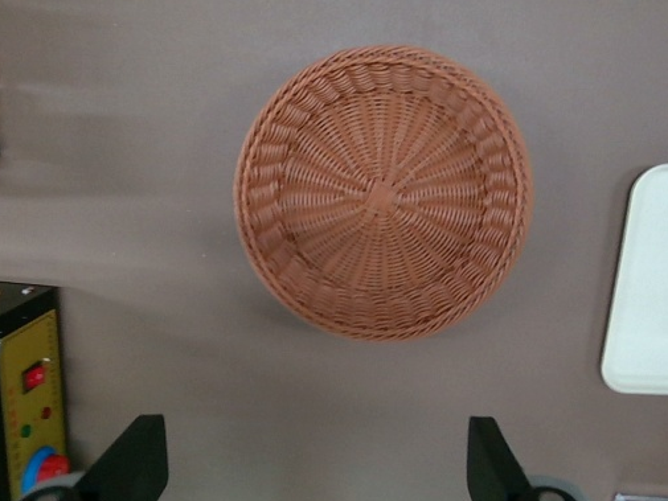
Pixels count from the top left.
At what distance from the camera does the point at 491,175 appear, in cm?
52.1 centimetres
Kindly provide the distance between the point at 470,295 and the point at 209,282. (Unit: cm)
29.2 centimetres
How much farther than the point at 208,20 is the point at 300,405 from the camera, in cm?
9.3 centimetres
